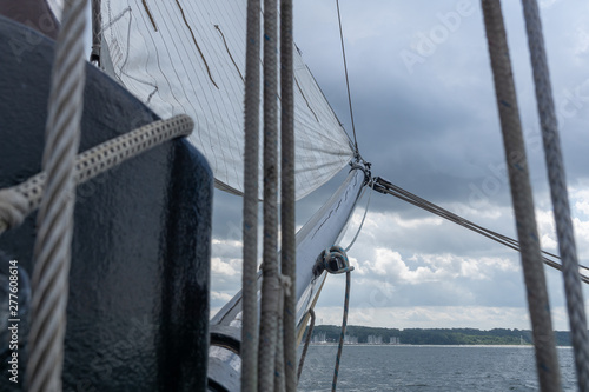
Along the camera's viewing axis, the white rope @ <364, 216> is 4.62 m out.
